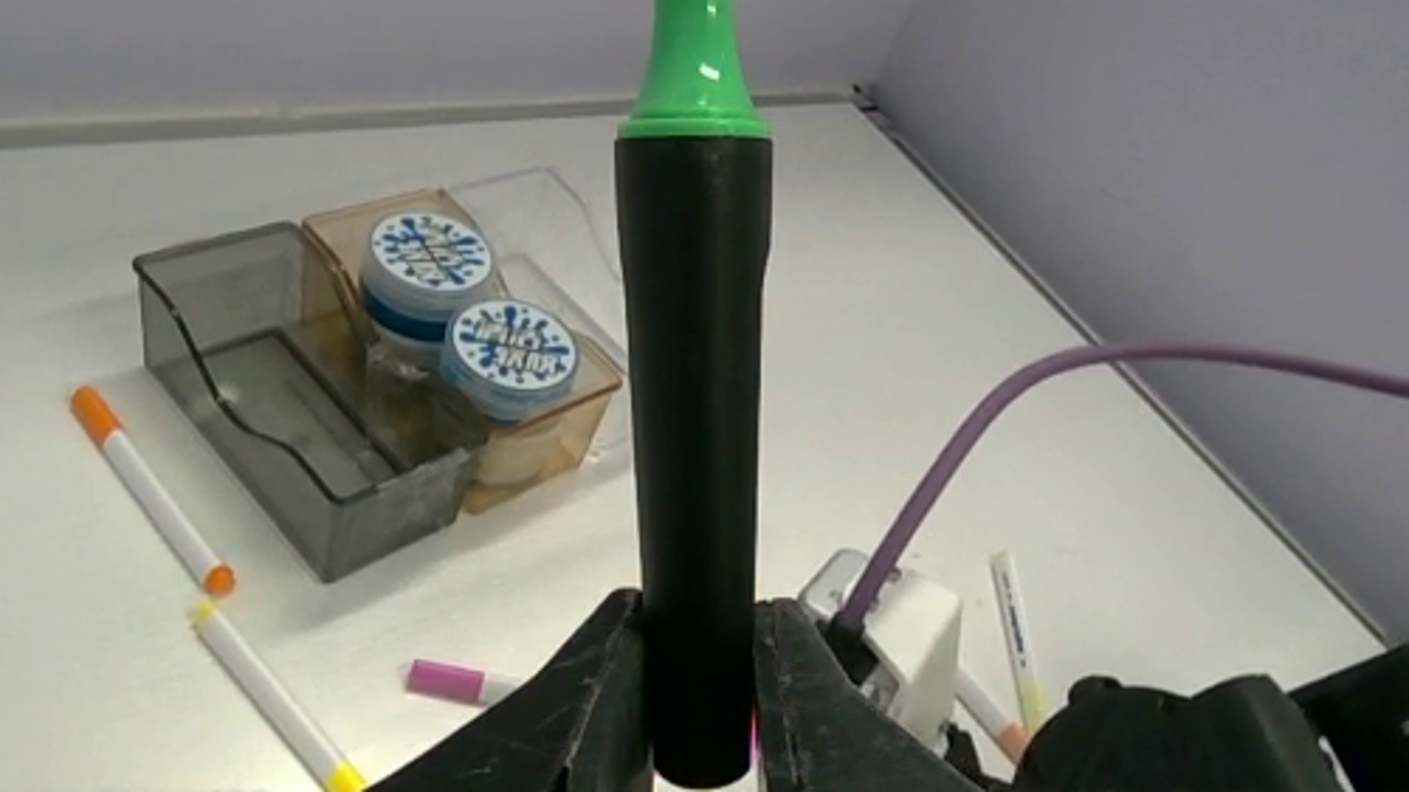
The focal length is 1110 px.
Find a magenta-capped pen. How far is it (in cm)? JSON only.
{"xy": [455, 683], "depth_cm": 47.3}
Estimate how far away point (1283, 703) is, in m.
0.256
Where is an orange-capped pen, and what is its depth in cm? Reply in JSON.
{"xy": [94, 410], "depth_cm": 49.2}
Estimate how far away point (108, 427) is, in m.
0.491
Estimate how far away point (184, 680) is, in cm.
43.6
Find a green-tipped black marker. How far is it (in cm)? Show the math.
Location: (694, 153)
Edge pixels: (629, 328), (759, 328)
Apparent size = 759 − 629 = 130 px
True size ≈ 1.3 cm
Depth = focal length × true size ÷ apparent size = 1110 × 1.3 ÷ 130 = 11.1 cm
